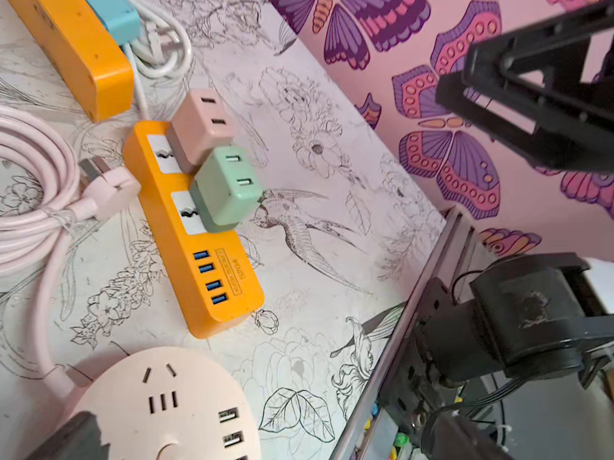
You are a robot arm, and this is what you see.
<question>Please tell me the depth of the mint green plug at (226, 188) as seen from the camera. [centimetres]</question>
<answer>about 24.3 centimetres</answer>
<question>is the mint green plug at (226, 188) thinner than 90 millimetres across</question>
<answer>yes</answer>
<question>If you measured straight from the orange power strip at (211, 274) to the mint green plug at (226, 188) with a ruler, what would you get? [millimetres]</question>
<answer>about 56 millimetres</answer>
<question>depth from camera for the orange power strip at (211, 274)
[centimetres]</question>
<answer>about 25.0 centimetres</answer>
